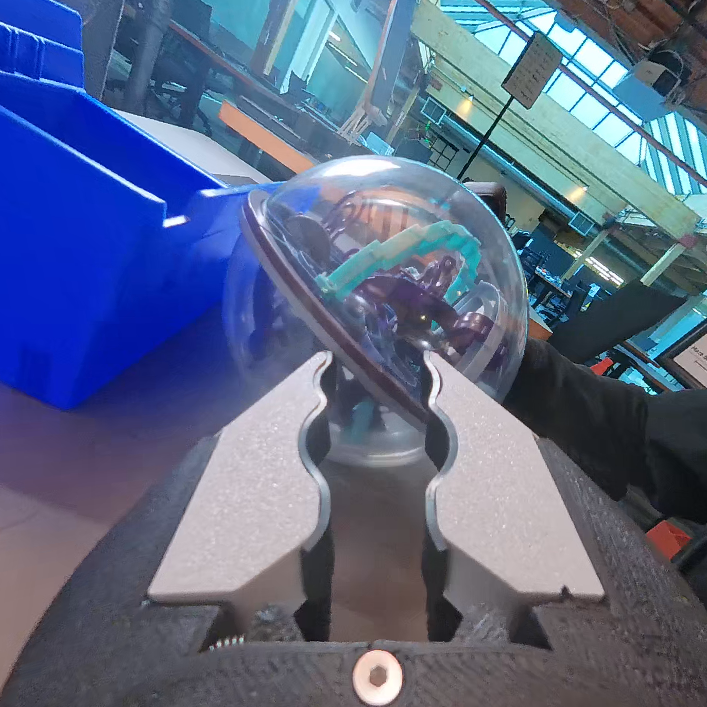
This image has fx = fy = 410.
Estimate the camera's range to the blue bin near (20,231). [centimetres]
roughly 14.3 cm
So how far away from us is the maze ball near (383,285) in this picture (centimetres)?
roughly 15.5 cm
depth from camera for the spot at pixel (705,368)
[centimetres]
roughly 76.5 cm
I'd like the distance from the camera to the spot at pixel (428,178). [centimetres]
roughly 17.7 cm
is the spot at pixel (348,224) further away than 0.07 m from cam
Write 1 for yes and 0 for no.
1
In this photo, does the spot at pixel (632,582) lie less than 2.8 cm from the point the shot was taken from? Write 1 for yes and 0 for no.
0
